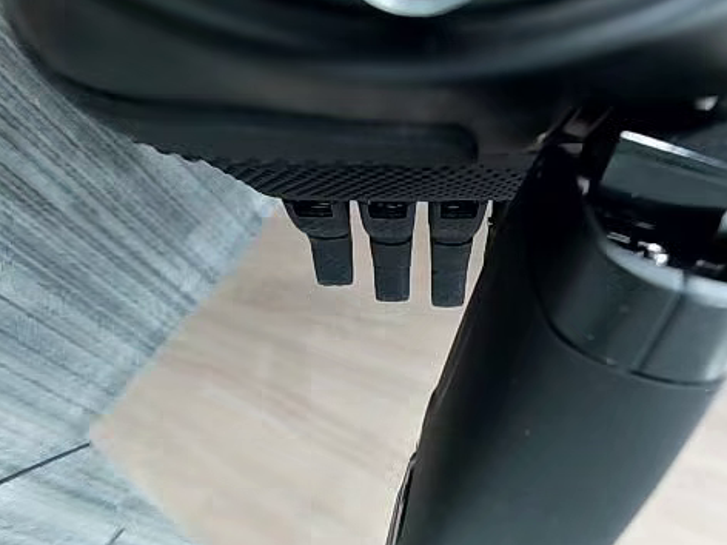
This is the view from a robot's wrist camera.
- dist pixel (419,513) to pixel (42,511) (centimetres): 76.5
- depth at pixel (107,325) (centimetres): 66.4
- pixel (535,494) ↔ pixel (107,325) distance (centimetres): 70.0
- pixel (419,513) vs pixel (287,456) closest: pixel (419,513)
